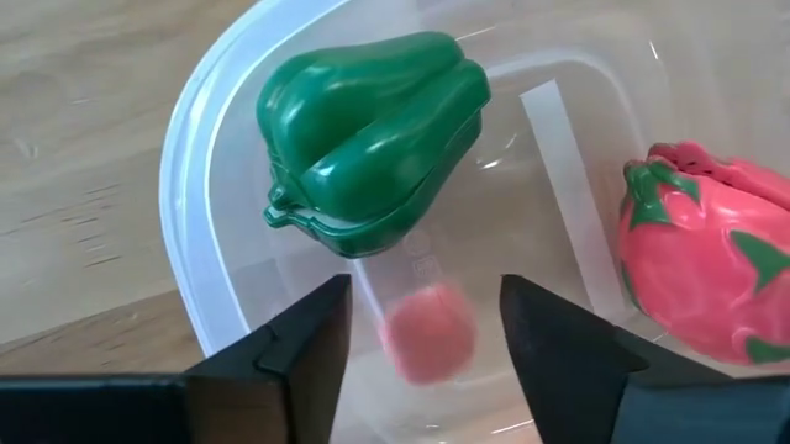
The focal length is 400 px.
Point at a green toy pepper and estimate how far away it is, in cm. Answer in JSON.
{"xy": [369, 136], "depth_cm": 8.1}
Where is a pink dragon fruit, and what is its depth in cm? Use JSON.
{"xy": [704, 258], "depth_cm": 9.3}
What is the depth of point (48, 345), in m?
0.117
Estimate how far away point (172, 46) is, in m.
0.100
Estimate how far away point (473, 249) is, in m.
0.124
